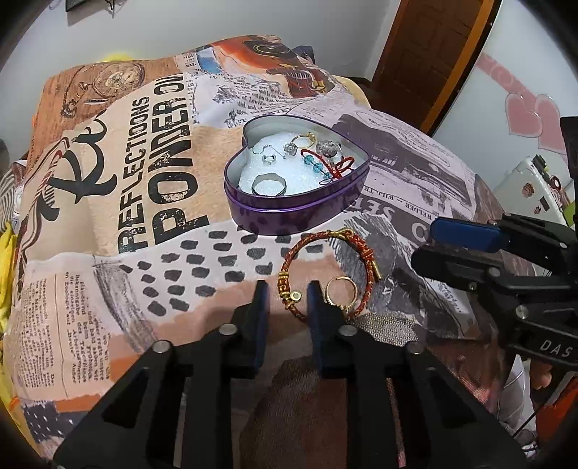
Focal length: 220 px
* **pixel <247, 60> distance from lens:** 17.0 inches
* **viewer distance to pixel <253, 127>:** 6.5 inches
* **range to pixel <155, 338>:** 3.4 inches
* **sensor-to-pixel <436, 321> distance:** 4.5 inches
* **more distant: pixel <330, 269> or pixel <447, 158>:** pixel <447, 158>
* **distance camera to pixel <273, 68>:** 16.9 inches
